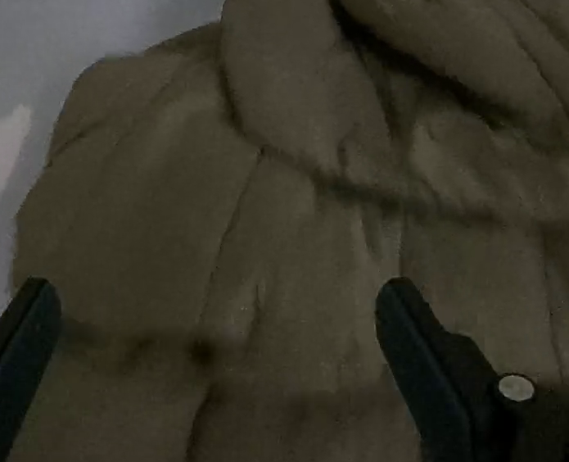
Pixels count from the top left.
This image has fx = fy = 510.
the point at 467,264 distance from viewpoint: 19.9cm
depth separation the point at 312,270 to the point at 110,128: 4.8cm
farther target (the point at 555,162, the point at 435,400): The point at 555,162
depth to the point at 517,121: 21.8cm
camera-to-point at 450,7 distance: 22.4cm
